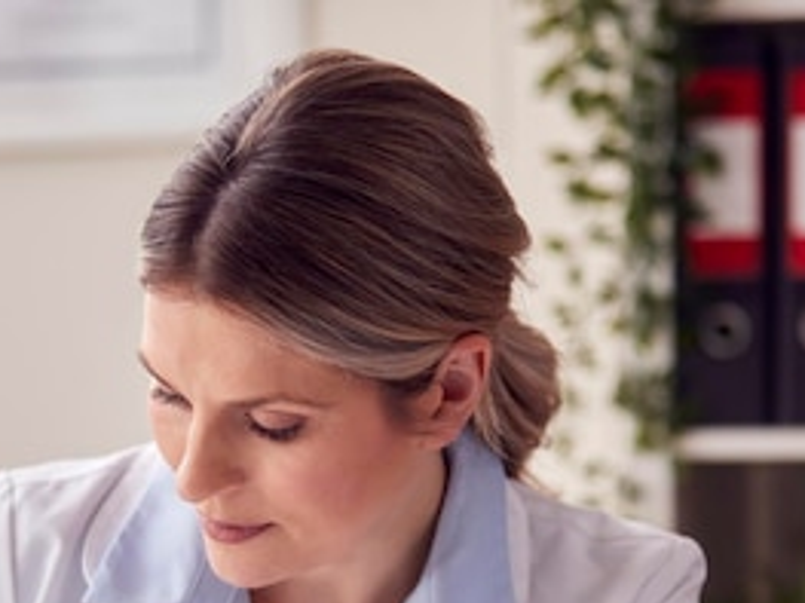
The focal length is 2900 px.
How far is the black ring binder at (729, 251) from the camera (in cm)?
264.1
